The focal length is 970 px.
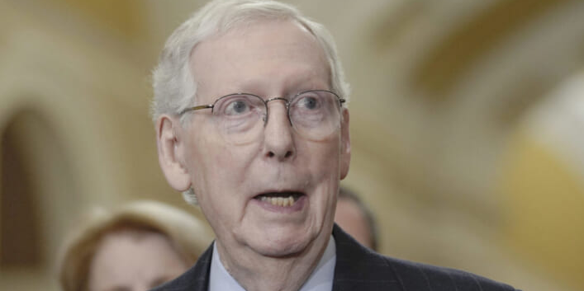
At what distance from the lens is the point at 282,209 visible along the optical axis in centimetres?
207

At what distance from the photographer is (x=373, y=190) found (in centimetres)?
850

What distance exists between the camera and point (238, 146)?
2092 millimetres

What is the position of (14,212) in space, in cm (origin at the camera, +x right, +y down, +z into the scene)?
(-213, 51, 741)

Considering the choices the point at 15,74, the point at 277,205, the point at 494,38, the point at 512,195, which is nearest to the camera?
the point at 277,205

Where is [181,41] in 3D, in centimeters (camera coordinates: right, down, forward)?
(-26, -24, 227)

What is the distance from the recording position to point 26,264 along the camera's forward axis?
7.49m

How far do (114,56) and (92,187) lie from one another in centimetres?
103

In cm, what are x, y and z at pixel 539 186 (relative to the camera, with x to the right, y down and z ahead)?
(332, 55, 1295)

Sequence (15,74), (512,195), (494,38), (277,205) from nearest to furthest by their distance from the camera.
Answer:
(277,205) → (15,74) → (494,38) → (512,195)

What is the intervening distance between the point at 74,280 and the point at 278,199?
1353mm

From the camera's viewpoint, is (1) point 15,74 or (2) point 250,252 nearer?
(2) point 250,252

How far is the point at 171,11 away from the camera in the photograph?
25.4ft

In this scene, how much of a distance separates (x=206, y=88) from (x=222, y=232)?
326mm

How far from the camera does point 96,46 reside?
7.39 metres

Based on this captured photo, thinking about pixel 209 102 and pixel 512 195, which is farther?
pixel 512 195

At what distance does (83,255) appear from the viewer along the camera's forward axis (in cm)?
321

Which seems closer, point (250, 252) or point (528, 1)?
point (250, 252)

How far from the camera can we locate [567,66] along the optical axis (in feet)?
31.4

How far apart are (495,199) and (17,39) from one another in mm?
5384

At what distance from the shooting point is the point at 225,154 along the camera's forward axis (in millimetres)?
2107

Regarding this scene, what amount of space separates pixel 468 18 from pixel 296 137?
641 centimetres

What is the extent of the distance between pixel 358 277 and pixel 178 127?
21.5 inches
